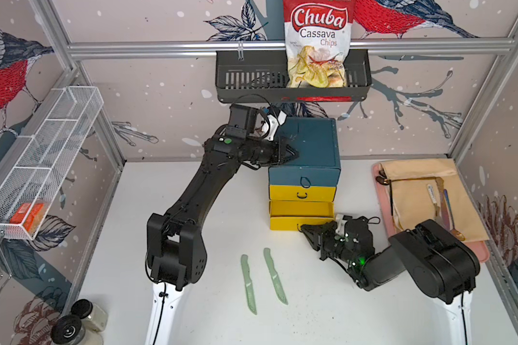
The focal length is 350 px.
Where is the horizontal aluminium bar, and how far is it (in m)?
(434, 47), 0.946 m
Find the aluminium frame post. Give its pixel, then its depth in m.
(51, 22), 0.874 m
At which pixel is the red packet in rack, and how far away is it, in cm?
(29, 214), 65.2 cm
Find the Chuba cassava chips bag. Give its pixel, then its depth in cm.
(318, 24), 83.5 cm
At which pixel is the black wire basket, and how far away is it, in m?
(242, 75), 0.958 m
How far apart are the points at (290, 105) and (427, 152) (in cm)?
53.9
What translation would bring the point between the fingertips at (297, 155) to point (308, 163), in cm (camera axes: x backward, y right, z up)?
2.0, 2.7, -2.2
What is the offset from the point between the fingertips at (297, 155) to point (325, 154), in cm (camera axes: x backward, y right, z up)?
-0.3, 7.6, 0.4
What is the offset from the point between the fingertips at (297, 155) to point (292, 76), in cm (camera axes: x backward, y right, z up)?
3.4, -1.4, 19.9
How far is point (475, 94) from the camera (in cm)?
109.4
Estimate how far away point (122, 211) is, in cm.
109.9
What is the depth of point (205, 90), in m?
1.087
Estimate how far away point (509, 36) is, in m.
0.940
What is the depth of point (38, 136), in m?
0.794
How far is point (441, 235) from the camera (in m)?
0.621
